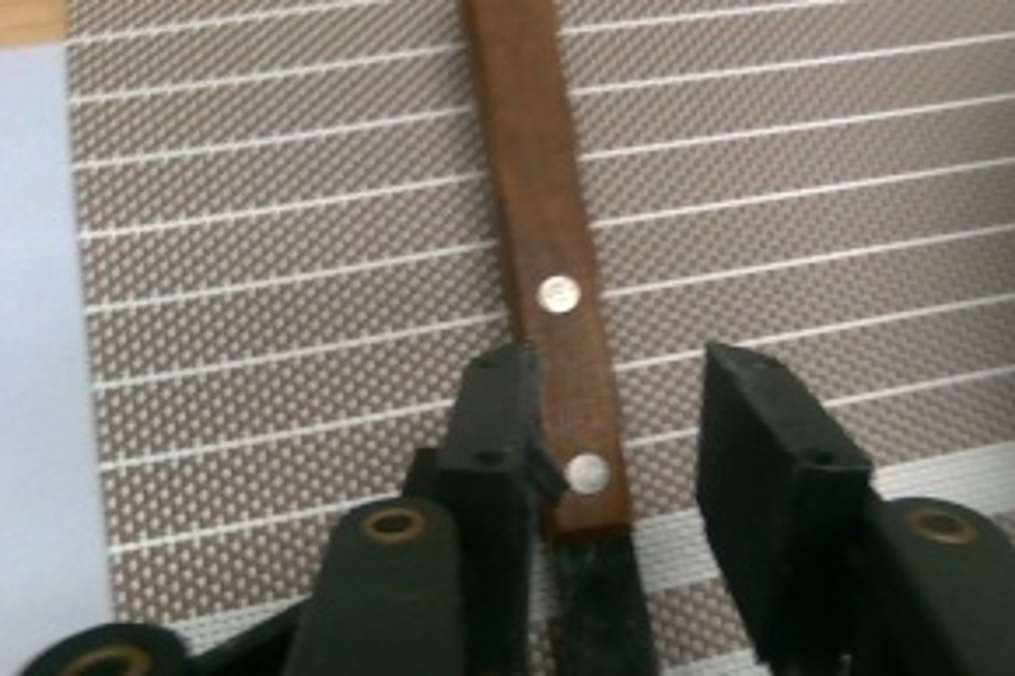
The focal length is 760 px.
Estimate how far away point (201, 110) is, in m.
0.132
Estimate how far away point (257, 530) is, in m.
0.116
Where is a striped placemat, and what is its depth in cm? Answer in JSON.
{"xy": [859, 134], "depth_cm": 13.9}
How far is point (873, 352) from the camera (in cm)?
12.9
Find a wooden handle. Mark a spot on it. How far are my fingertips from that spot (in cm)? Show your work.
Where the fingertips would meet: pixel (610, 409), depth ≈ 11.2 cm
Wooden handle: pixel (551, 267), depth ≈ 11.7 cm
Forward = object depth - fingertip depth = 11.7 - 11.2 = 0.5 cm
Right of the fingertips ≈ -0.9 cm
Down from the fingertips ≈ -2.2 cm
Total distance = √(forward² + right² + down²) = √(0.5² + (-0.9)² + (-2.2)²) = 2.4 cm
